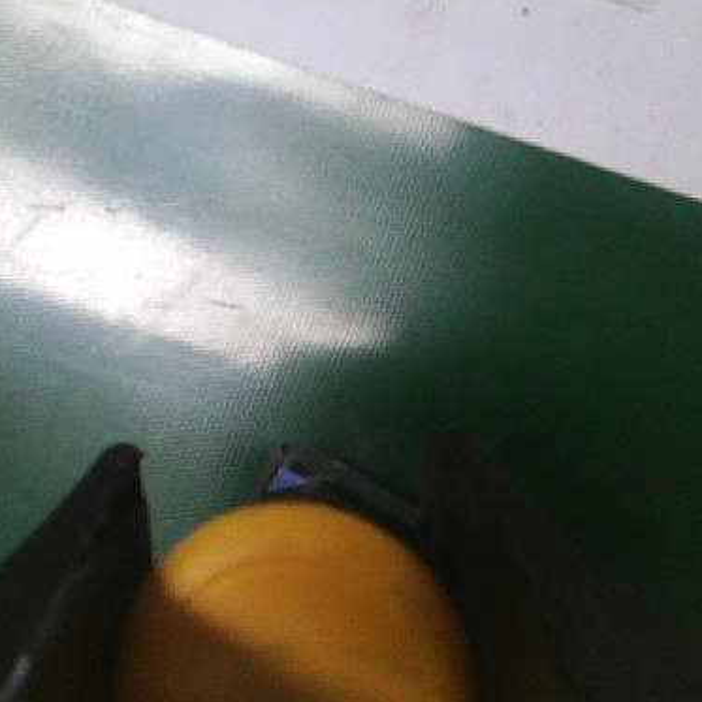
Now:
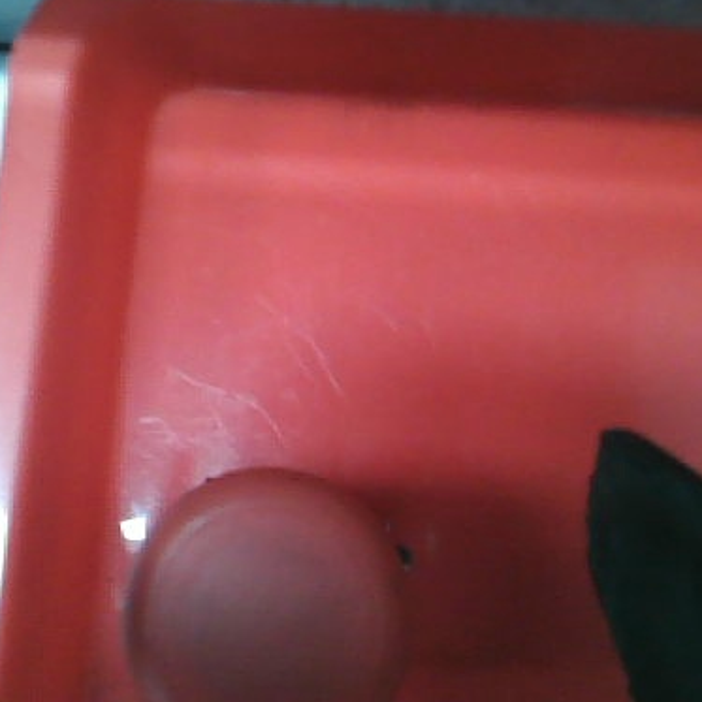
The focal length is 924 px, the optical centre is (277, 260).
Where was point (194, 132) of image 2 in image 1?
out of view
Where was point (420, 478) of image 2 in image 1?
out of view
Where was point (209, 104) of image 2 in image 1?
out of view
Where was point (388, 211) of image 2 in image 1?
out of view
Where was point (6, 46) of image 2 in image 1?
out of view
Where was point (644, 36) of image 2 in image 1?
out of view
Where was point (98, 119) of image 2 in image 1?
out of view
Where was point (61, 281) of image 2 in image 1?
out of view
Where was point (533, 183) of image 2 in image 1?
out of view
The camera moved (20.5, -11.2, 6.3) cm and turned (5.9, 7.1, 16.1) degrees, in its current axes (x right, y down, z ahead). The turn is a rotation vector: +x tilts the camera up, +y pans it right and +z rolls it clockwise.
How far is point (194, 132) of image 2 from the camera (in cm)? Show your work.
Same point in image 1: out of view, so can't triangulate
Depth ≈ 21.6 cm
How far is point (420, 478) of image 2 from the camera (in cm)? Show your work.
Same point in image 1: out of view, so can't triangulate
Depth ≈ 19.8 cm
